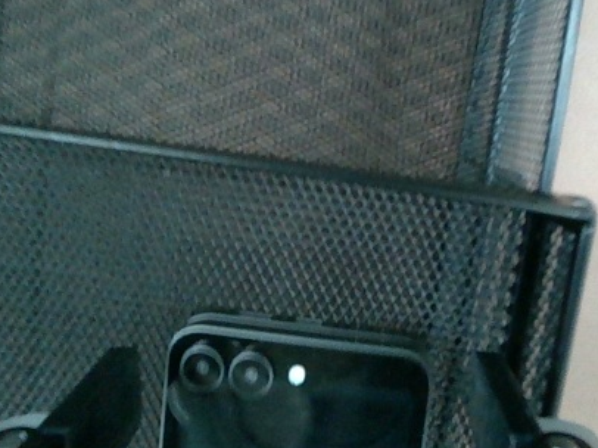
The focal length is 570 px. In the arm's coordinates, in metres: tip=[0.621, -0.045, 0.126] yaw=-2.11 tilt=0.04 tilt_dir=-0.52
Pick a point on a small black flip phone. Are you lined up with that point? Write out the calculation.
Small black flip phone: at (298, 442)
Going straight down, the gripper lands at: (310, 366)
Offset right in the picture ≈ -0.003 m
Offset up in the picture ≈ -0.016 m
Picture right, in the arm's axes = (cos(yaw), sin(yaw)) = (cos(-2.11), sin(-2.11)) = (-0.513, -0.858)
Picture up, in the arm's axes = (-sin(yaw), cos(yaw)) = (0.858, -0.513)
Move = offset right * picture right + offset up * picture up = -0.003 * (-0.513, -0.858) + (-0.016) * (0.858, -0.513) = (-0.012, 0.011) m
New position = tip + move = (0.621, -0.045) + (-0.012, 0.011) = (0.609, -0.034) m
Length of the move = sqrt((-0.012)^2 + 0.011^2) = 0.016 m
Lined up (within 0.02 m)? 0.016 < 0.02, so yes
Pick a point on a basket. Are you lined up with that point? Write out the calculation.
Basket: at (242, 25)
Going straight down, the gripper lands at: (310, 366)
Offset right in the picture ≈ -0.038 m
Offset up in the picture ≈ 0.115 m
Picture right, in the arm's axes = (cos(yaw), sin(yaw)) = (cos(-2.11), sin(-2.11)) = (-0.513, -0.858)
Picture up, in the arm's axes = (-sin(yaw), cos(yaw)) = (0.858, -0.513)
Move = offset right * picture right + offset up * picture up = -0.038 * (-0.513, -0.858) + 0.115 * (0.858, -0.513) = (0.118, -0.026) m
New position = tip + move = (0.621, -0.045) + (0.118, -0.026) = (0.739, -0.071) m
Length of the move = sqrt(0.118^2 + (-0.026)^2) = 0.121 m
Lined up (within 0.02 m)? 0.121 >= 0.02, so no
